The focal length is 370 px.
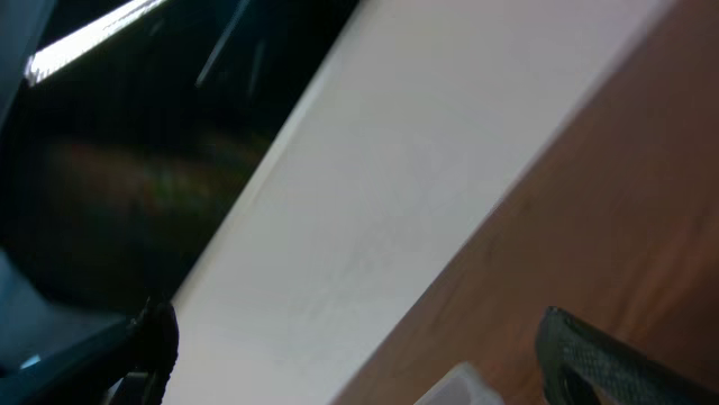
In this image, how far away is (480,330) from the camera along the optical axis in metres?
0.46

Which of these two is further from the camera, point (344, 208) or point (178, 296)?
point (178, 296)

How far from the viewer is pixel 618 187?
0.40 meters

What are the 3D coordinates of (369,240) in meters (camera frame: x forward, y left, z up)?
(0.636, -0.022, -0.068)

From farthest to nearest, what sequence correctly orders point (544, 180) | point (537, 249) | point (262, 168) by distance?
1. point (262, 168)
2. point (544, 180)
3. point (537, 249)

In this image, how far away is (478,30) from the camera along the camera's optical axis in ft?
1.81

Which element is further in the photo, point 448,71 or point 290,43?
point 290,43

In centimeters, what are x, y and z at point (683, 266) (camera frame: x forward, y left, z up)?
(28.7, -26.1, -5.2)

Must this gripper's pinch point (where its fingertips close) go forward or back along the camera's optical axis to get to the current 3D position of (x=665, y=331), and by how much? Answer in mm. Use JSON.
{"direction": "forward", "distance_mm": 176}

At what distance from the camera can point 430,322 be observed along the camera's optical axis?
0.58 metres

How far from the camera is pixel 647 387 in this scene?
6.1 cm

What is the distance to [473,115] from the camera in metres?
0.58

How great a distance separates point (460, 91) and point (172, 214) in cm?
55.9

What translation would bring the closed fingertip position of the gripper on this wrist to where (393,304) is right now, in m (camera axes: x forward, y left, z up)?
(0.571, -0.069, -0.154)

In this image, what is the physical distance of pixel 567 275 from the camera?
1.270 feet

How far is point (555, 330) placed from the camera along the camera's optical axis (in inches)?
3.44

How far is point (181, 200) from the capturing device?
67.9cm

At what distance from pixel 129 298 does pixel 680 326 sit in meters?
0.85

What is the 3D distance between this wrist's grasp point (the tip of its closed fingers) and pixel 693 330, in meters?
0.29

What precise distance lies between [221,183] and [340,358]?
0.40m

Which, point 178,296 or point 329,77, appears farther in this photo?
point 178,296

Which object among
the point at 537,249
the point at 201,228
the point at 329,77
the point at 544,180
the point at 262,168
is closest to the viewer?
the point at 537,249

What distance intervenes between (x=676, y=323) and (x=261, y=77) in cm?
61.3

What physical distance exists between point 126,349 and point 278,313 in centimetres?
63.7

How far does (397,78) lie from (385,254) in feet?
0.97

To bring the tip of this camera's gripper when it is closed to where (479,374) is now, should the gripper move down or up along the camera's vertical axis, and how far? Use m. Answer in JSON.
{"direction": "down", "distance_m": 0.164}

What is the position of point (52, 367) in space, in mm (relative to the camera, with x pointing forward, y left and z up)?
(62, 52, -29)
